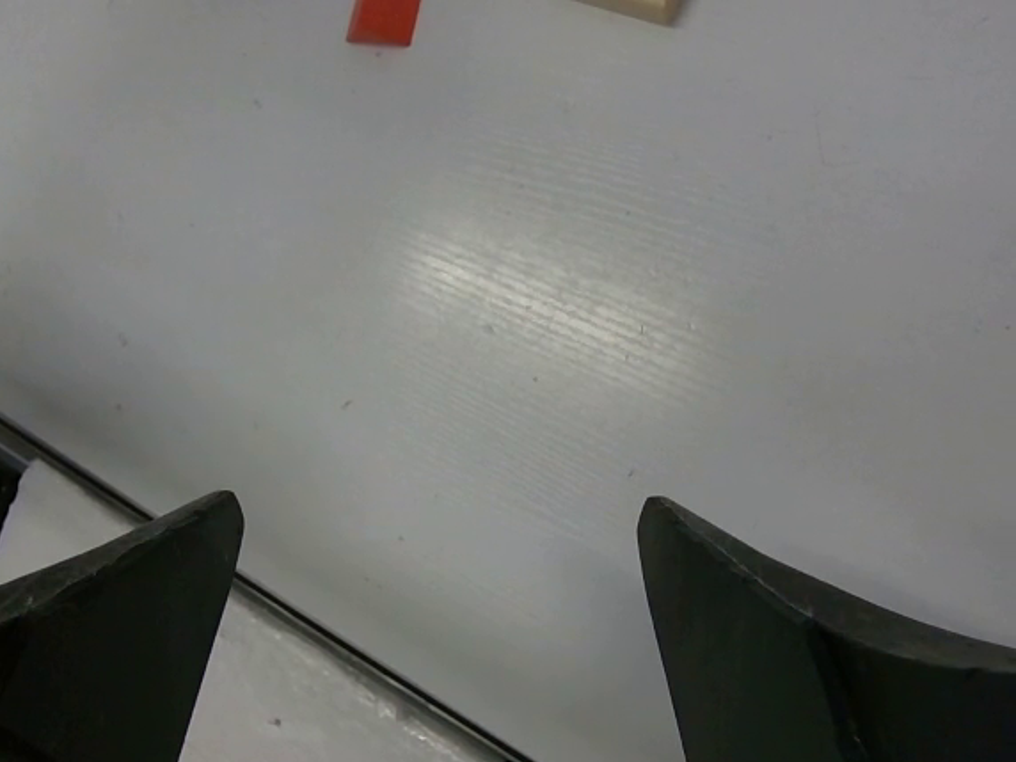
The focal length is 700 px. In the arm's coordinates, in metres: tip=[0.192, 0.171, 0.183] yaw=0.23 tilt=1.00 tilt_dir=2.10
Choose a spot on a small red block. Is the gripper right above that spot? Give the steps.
Small red block: at (386, 31)
Where the gripper would land: (611, 488)
Offset right in the image ~ -0.105 m
Offset up in the image ~ 0.225 m
Image right, in the arm's axes = (cos(yaw), sin(yaw)) = (cos(0.23), sin(0.23)) = (0.974, 0.228)
Image up, in the arm's axes = (-sin(yaw), cos(yaw)) = (-0.228, 0.974)
Move = offset right * image right + offset up * image up = -0.105 * (0.974, 0.228) + 0.225 * (-0.228, 0.974) = (-0.154, 0.195) m
Target = tip + move = (0.192, 0.171) + (-0.154, 0.195) = (0.038, 0.366) m
Distance to move = sqrt((-0.154)**2 + 0.195**2) = 0.248 m
Lined up (within 0.02 m)? 0.248 >= 0.02, so no
